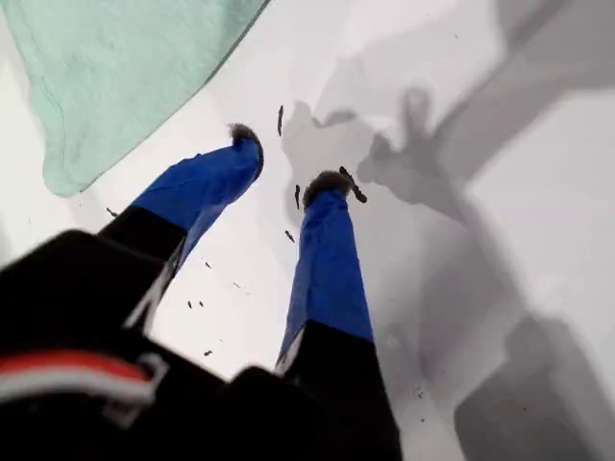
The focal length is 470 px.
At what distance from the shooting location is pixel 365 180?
0.556 feet
